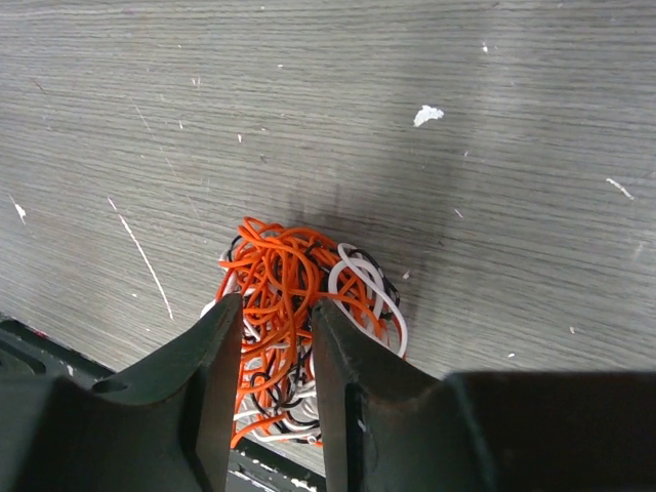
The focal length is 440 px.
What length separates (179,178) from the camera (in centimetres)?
22.1

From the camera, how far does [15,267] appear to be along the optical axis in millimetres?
313

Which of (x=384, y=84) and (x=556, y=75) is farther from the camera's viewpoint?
(x=384, y=84)

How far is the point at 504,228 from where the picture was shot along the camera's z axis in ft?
0.542

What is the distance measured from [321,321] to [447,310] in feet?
0.270

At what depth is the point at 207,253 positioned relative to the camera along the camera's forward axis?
227 mm

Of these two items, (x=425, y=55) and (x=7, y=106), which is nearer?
(x=425, y=55)

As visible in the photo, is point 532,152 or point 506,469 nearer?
point 506,469

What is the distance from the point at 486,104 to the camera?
156 millimetres

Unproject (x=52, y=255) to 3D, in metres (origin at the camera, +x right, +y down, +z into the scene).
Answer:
(-0.190, 0.007, 0.288)

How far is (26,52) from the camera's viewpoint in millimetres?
241

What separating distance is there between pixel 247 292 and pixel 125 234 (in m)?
0.124

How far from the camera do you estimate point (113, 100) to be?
8.82 inches

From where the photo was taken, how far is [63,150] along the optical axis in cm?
25.2

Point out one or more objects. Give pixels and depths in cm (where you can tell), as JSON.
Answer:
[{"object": "cables", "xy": [285, 272]}, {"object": "table", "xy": [469, 123], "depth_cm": 16.0}]

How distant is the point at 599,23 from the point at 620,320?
0.312 feet

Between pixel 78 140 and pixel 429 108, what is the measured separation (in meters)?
0.198

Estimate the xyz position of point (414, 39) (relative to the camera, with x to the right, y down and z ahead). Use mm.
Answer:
(30, -72, 159)
